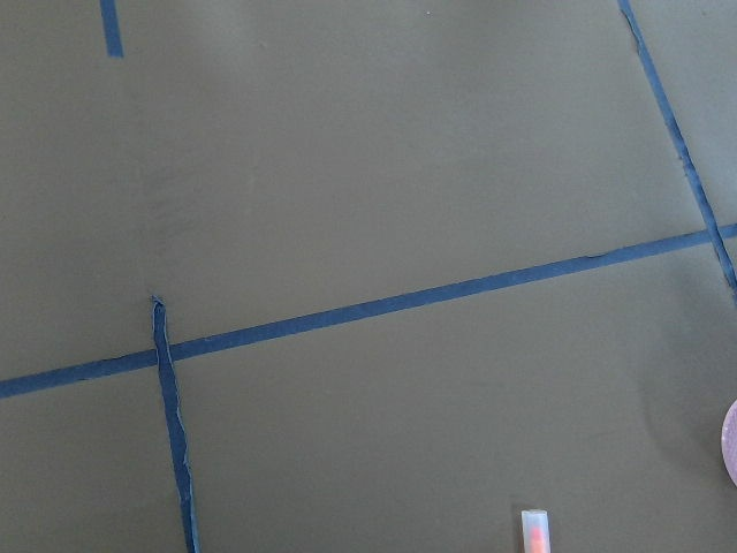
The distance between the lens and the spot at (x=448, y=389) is 35.0 cm.
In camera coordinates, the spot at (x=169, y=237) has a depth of 34.6 cm.
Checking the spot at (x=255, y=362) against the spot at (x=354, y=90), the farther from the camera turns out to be the spot at (x=354, y=90).
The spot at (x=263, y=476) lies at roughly 32.3 cm from the camera.
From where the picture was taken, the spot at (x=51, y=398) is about 31.5 cm away.
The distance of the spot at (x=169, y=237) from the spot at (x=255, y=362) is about 9.8 cm.
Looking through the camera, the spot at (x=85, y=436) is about 31.3 cm away.
